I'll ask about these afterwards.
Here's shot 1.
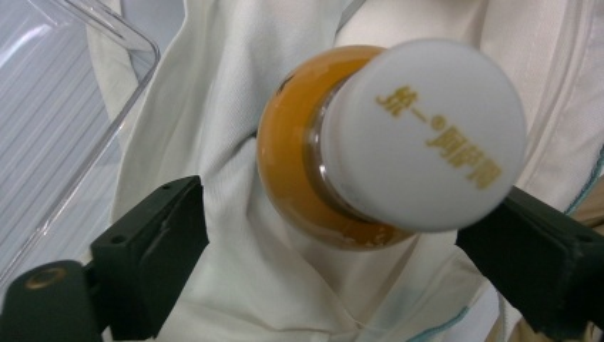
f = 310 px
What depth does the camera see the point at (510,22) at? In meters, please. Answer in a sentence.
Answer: The depth is 0.181 m.
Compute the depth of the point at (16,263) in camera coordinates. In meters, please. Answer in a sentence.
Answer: I'd estimate 0.189 m.
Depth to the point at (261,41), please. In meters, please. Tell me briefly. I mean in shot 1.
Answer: Somewhere near 0.142 m.
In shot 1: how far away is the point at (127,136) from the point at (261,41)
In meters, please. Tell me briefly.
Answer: approx 0.115 m
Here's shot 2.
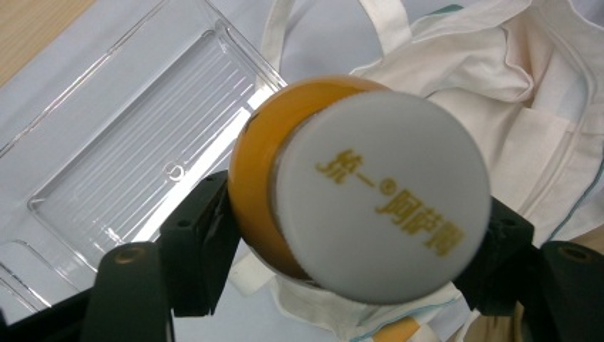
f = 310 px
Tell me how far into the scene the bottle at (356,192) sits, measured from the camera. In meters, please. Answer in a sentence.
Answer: It's roughly 0.054 m from the lens.
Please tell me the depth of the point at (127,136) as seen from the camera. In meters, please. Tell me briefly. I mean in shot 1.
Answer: About 0.198 m.
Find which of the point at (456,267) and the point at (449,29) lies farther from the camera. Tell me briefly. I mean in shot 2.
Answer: Farther: the point at (449,29)
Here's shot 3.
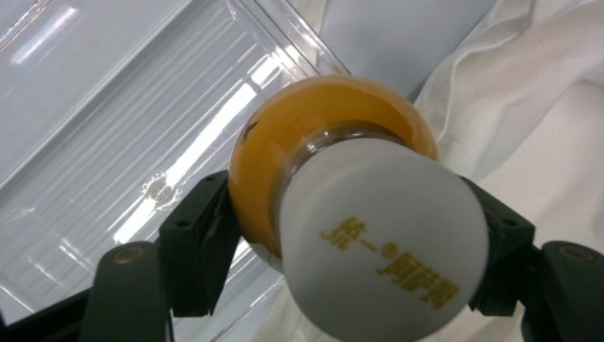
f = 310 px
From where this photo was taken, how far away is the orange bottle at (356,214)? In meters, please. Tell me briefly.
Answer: 0.053 m or so.
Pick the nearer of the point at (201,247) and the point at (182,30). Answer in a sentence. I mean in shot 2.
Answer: The point at (201,247) is closest.
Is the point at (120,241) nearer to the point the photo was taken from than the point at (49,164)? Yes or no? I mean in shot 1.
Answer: yes
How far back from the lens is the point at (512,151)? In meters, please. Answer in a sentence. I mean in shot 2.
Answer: It's 0.295 m away.
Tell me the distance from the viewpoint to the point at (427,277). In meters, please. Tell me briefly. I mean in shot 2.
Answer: Estimated at 0.054 m.
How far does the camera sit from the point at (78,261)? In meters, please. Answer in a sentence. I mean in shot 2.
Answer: It's roughly 0.307 m from the lens.
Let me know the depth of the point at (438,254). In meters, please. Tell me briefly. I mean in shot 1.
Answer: Maybe 0.176 m.
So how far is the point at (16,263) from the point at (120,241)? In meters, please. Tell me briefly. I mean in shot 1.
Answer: About 0.191 m, straight-line.
